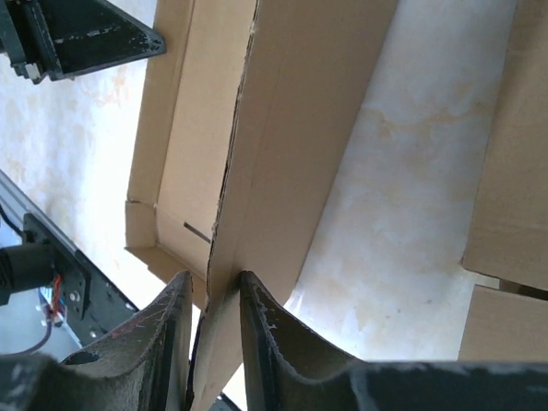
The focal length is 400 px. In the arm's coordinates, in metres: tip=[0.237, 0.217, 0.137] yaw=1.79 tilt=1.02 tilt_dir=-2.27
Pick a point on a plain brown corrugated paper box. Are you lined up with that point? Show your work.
Plain brown corrugated paper box: pixel (208, 140)
Where the gripper would land, going straight down: (365, 241)
Gap right in the picture: about -0.132 m
Gap up in the picture: about 0.065 m
Picture right, in the arm's axes = (cos(yaw), sin(yaw)) = (cos(1.79), sin(1.79)) = (-0.217, 0.976)
Picture up, in the arm's axes = (-sin(yaw), cos(yaw)) = (-0.976, -0.217)
Move = gap right * picture right + gap up * picture up = -0.132 * (-0.217, 0.976) + 0.065 * (-0.976, -0.217) = (-0.035, -0.143) m
New position = tip + move = (0.237, 0.217) + (-0.035, -0.143) = (0.202, 0.074) m
Distance to move = sqrt((-0.035)^2 + (-0.143)^2) = 0.147 m
Lined up (within 0.02 m)? 0.147 >= 0.02, so no
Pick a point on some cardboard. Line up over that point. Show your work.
Cardboard: pixel (543, 235)
Where the gripper would land, going straight down: (365, 241)
Gap right in the picture: about 0.088 m
Gap up in the picture: about 0.016 m
Picture right, in the arm's axes = (cos(yaw), sin(yaw)) = (cos(1.79), sin(1.79)) = (-0.217, 0.976)
Picture up, in the arm's axes = (-sin(yaw), cos(yaw)) = (-0.976, -0.217)
Move = gap right * picture right + gap up * picture up = 0.088 * (-0.217, 0.976) + 0.016 * (-0.976, -0.217) = (-0.035, 0.082) m
New position = tip + move = (0.237, 0.217) + (-0.035, 0.082) = (0.202, 0.299) m
Distance to move = sqrt((-0.035)^2 + 0.082^2) = 0.089 m
Lined up before moving (within 0.02 m)? 0.089 >= 0.02, so no
